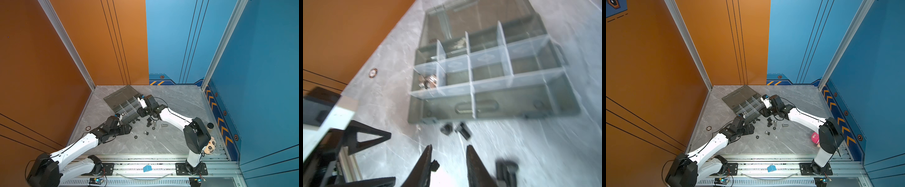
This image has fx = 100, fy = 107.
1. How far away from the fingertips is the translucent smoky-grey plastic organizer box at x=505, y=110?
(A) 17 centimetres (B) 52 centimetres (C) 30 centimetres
A
